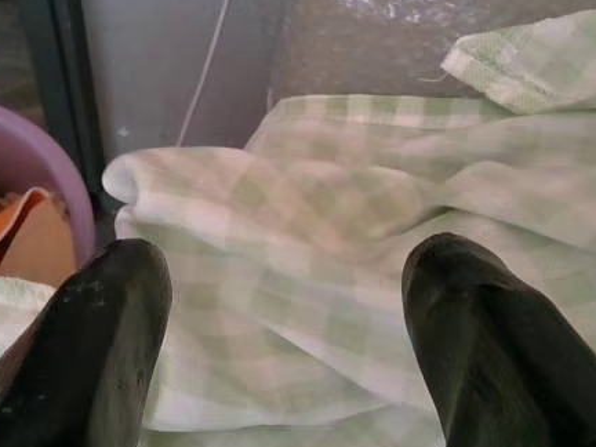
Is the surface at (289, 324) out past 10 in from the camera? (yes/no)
No
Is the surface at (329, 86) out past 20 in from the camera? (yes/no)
No
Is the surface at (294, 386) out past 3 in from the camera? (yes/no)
Yes
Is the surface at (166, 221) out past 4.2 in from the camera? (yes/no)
Yes
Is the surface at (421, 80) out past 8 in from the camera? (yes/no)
Yes
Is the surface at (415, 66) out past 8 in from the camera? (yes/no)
Yes
